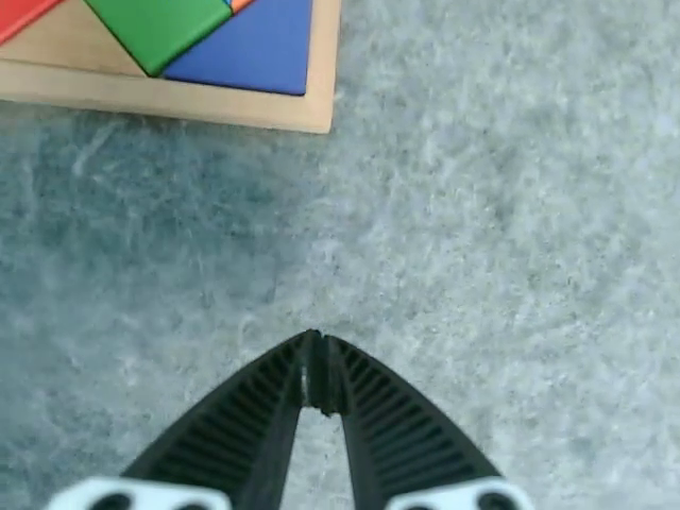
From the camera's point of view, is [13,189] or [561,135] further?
[561,135]

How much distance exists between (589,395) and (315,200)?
4.97 inches

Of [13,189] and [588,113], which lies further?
[588,113]

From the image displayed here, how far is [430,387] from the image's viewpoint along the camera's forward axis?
0.573ft

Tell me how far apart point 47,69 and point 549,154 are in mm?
178

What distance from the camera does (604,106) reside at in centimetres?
18.7

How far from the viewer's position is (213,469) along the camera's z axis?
0.081 metres

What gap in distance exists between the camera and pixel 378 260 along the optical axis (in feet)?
0.572

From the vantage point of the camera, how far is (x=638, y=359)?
0.185 meters

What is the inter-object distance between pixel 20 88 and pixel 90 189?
0.037 meters

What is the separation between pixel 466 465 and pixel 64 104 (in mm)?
161

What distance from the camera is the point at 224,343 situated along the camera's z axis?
0.166m

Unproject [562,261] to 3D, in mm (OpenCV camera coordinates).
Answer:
(81, 2, 183)

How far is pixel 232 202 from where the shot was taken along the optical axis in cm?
16.8

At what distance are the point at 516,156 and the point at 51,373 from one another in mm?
181

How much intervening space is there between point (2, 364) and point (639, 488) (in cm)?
23.1

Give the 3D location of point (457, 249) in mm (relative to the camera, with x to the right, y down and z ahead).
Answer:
(40, -2, 178)

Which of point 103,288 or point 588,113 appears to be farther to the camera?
point 588,113

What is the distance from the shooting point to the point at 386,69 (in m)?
0.178

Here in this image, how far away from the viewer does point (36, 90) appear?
154mm

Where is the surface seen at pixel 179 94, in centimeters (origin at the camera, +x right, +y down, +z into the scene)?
(-5.7, -5.4, 16.0)
